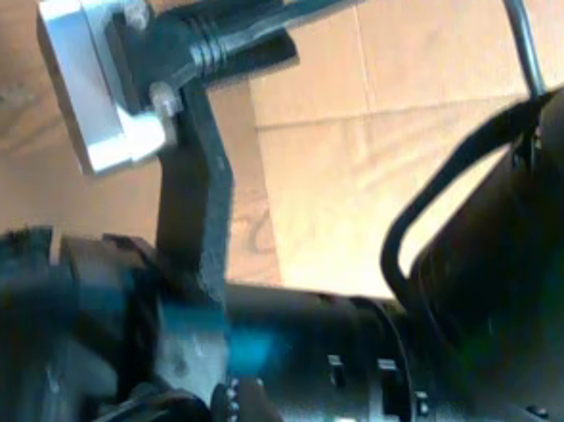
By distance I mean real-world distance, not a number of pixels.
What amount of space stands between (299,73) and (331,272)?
30.3cm

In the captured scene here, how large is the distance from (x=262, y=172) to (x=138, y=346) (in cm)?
83.4

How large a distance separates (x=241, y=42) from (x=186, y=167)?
0.032 m

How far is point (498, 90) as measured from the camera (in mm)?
835

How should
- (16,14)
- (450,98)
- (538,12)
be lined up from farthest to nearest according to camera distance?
(450,98)
(538,12)
(16,14)

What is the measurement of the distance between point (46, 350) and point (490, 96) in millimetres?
814

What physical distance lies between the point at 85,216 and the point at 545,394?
1.518 feet

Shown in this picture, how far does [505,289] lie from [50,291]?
0.090 meters

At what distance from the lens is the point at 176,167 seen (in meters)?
0.144

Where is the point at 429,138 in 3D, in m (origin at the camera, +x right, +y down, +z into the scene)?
(0.196, -0.099, 0.877)

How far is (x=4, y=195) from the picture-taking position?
452 mm

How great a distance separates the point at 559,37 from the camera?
0.796 m

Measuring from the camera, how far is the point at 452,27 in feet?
2.709

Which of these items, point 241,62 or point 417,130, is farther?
point 417,130

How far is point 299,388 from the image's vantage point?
0.147 meters

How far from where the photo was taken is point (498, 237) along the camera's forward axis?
0.129m

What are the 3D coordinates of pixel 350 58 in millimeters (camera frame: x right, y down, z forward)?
(91, -211, 870)

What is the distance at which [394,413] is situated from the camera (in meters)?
0.157

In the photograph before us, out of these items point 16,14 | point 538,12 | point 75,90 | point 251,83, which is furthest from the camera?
point 251,83

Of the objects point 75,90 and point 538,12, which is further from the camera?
point 538,12

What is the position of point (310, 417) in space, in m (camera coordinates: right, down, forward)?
(0.006, 0.048, 0.147)

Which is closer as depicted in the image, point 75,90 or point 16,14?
point 75,90

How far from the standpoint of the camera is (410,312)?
165 millimetres
